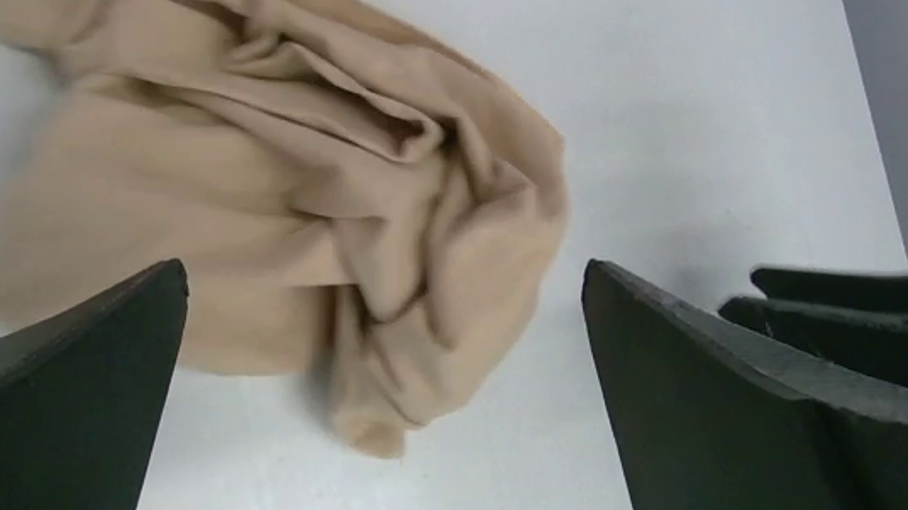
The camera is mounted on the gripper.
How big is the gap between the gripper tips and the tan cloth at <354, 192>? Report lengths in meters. 0.135 m
